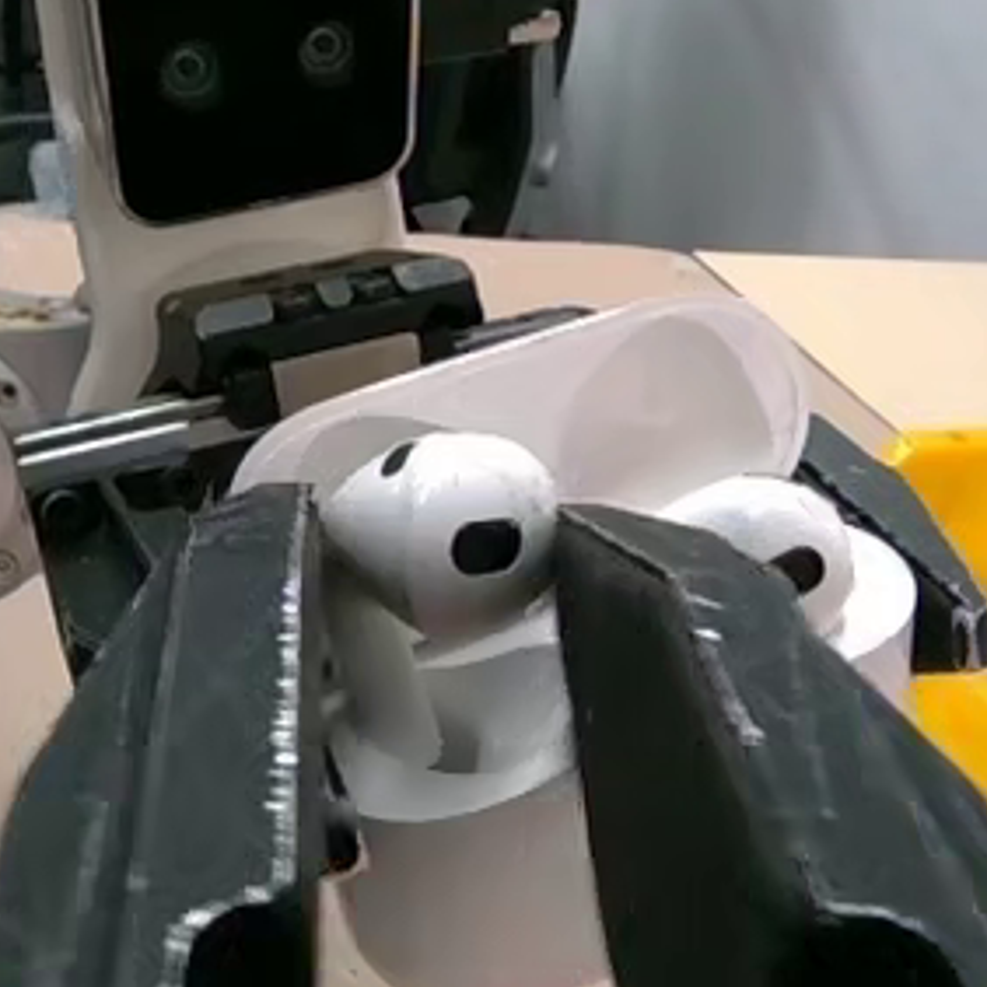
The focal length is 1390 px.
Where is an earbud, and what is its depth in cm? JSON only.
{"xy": [446, 519], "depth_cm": 9.7}
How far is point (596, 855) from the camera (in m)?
0.087
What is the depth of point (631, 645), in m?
0.081
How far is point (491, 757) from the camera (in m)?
0.107
